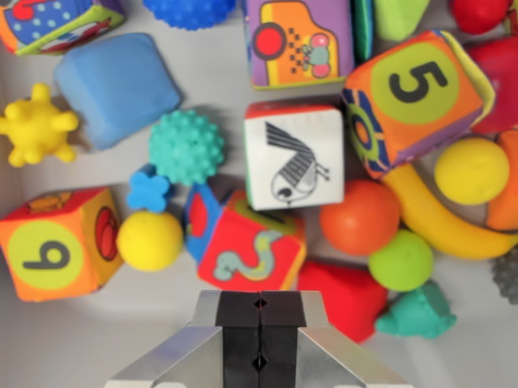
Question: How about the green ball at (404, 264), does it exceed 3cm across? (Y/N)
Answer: Y.

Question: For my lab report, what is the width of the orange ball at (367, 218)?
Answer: 7.2cm.

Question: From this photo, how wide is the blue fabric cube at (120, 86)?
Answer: 9.2cm.

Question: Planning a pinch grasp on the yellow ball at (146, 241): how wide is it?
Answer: 6.1cm.

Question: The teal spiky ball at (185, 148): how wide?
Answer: 6.4cm.

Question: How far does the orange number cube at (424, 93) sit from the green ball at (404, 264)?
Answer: 16.2cm.

